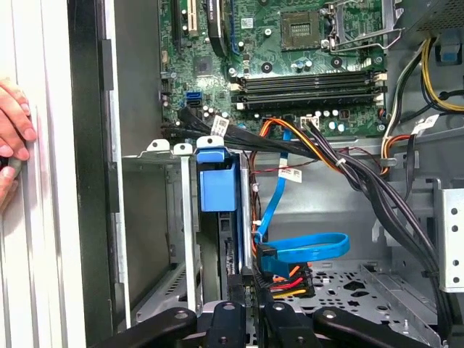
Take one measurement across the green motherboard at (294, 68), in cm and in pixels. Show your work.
Real span ≈ 24.3 cm
Edge pixels: (162, 68), (384, 68)
Apparent span = 384 - 162 = 222 px
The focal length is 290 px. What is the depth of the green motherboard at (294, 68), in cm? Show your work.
Depth = focal length * real span / apparent span = 290 * 24.3 / 222 = 31.7 cm
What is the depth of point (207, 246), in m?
0.190
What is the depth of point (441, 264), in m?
0.169
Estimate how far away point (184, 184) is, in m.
0.189
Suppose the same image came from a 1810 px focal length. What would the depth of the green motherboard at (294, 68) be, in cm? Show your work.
Depth = focal length * real span / apparent span = 1810 * 24.3 / 222 = 198.1 cm
